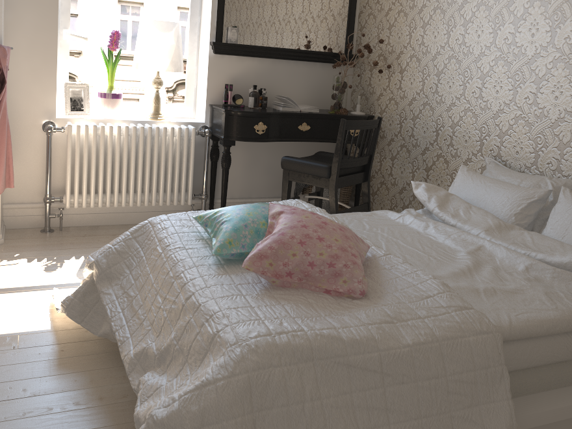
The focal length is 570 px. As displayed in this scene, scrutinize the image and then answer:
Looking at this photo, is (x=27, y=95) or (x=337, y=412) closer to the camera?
(x=337, y=412)

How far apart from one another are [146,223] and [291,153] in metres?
2.07

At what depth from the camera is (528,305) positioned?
1.75 m

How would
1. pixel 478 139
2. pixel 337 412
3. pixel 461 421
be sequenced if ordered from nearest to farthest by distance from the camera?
pixel 337 412, pixel 461 421, pixel 478 139

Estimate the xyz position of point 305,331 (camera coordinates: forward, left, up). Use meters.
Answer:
(1.40, -0.05, -0.27)

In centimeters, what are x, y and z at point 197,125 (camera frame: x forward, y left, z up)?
(386, 60, 60)

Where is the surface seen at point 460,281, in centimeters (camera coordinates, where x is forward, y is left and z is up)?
(186, -55, -21)

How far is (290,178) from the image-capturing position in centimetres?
341

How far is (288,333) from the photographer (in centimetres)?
138

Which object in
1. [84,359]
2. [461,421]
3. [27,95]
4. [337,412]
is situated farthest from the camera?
[27,95]

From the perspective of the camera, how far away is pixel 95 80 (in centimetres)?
375

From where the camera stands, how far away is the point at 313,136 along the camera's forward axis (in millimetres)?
3812

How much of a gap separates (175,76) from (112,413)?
103 inches

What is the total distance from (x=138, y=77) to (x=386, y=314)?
2.92 meters

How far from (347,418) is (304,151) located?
3.03 meters

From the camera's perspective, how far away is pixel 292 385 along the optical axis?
131 centimetres

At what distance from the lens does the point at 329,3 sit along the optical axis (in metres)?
3.99

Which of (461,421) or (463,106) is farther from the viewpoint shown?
(463,106)

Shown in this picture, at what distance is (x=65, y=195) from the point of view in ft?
11.5

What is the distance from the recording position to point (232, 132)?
11.8ft

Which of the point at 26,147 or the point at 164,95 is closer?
the point at 26,147

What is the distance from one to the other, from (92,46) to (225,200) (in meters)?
1.35

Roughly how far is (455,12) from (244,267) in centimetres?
229
